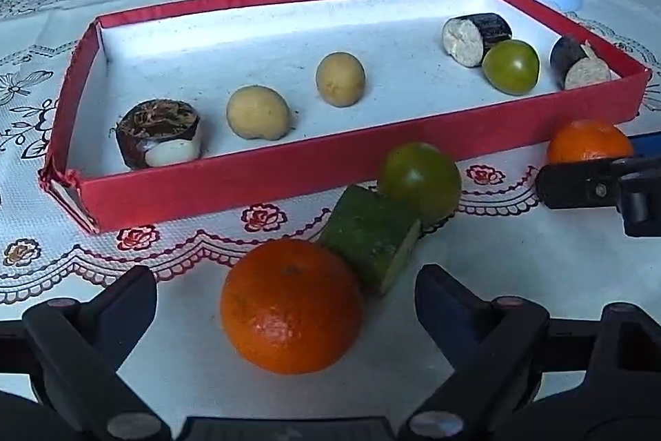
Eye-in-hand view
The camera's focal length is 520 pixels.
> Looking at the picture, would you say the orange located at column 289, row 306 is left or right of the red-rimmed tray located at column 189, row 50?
Right
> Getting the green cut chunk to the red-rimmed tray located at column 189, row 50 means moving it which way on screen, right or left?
Left
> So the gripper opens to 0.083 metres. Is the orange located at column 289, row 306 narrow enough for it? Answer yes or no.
Yes
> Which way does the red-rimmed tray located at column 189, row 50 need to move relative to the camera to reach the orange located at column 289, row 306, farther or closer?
Closer
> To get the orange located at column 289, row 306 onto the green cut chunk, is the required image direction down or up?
Up
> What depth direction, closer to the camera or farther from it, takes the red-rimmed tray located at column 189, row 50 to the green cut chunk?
Closer
